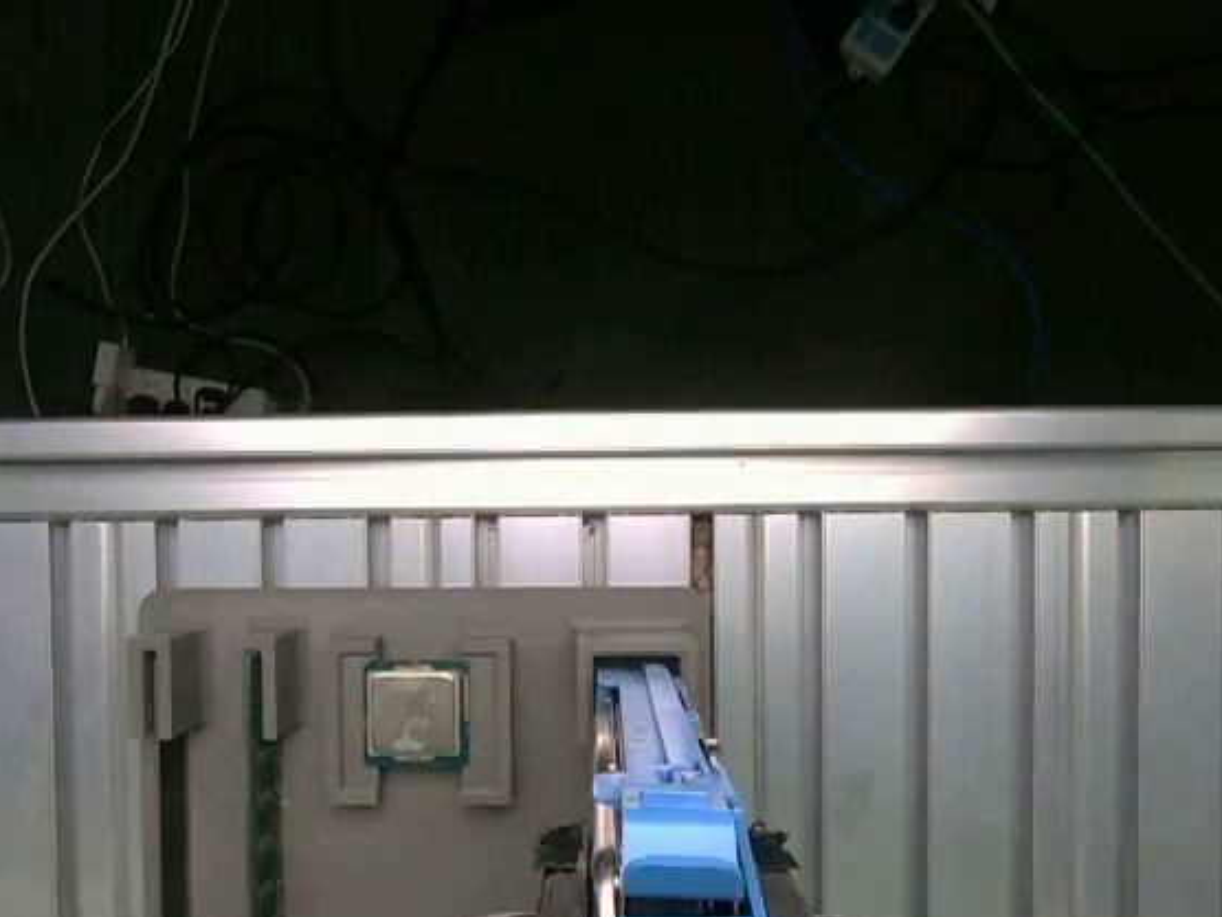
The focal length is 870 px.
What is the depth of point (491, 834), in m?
0.311
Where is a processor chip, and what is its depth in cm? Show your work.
Position in the image: (414, 702)
Edge pixels: (416, 663), (416, 764)
Span in pixels = 764 - 663 = 101 px
Real span: about 3.5 cm
Depth = focal length * real span / span in pixels = 870 * 3.5 / 101 = 30.1 cm
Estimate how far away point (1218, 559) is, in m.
0.319
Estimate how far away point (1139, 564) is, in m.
0.320
